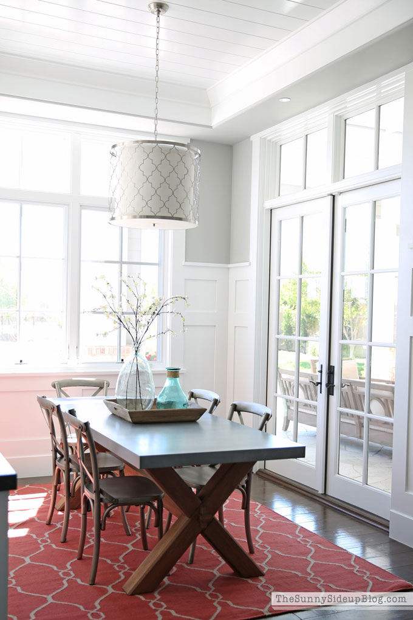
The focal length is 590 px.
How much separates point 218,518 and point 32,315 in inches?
102

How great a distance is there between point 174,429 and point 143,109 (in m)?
3.18

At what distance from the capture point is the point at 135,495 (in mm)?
3178

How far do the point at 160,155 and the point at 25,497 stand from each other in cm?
292

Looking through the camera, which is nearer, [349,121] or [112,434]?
[112,434]

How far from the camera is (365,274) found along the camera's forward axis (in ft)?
14.6

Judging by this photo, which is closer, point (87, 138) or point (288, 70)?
point (288, 70)

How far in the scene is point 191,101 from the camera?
547cm

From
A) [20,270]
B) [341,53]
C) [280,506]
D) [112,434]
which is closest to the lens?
[112,434]

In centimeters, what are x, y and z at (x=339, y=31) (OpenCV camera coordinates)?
(86, -181, 384)

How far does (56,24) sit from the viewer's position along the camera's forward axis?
4191mm

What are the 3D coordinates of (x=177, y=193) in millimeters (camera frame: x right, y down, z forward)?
(-167, -674, 3420)

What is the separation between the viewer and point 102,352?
5.72 metres

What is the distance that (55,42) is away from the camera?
452cm

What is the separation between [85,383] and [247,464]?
2117mm

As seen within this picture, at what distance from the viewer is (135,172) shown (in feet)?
11.2

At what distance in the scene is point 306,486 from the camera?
5008mm

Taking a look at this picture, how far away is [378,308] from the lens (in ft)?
14.1

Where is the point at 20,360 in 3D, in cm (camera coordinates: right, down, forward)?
(-169, 46, 538)

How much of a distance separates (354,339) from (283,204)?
59.8 inches

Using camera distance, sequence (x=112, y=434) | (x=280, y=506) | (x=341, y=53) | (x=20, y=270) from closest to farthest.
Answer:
1. (x=112, y=434)
2. (x=341, y=53)
3. (x=280, y=506)
4. (x=20, y=270)

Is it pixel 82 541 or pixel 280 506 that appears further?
pixel 280 506

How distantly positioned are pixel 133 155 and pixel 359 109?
2.06 m
